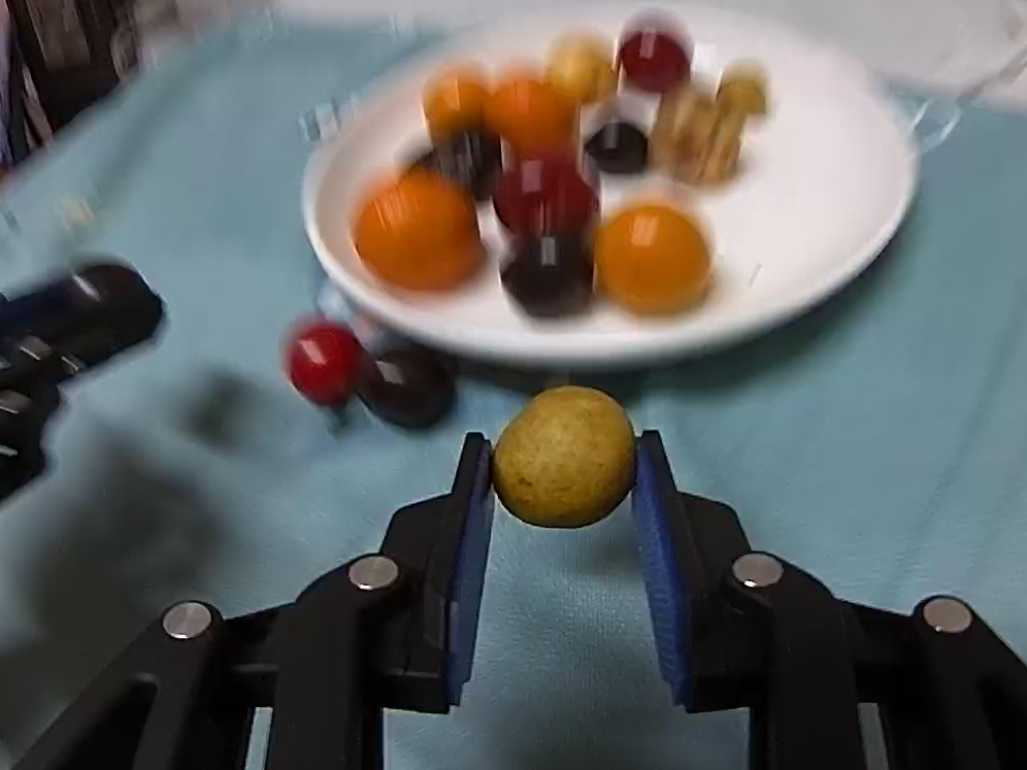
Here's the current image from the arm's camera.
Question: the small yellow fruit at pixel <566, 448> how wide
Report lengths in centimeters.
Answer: Approximately 2.6 cm.

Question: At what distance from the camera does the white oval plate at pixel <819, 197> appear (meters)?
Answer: Approximately 0.243 m.

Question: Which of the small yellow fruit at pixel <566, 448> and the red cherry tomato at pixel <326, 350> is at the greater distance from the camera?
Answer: The red cherry tomato.

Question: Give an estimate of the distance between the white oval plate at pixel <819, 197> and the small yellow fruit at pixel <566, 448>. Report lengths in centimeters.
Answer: Approximately 17.9 cm.

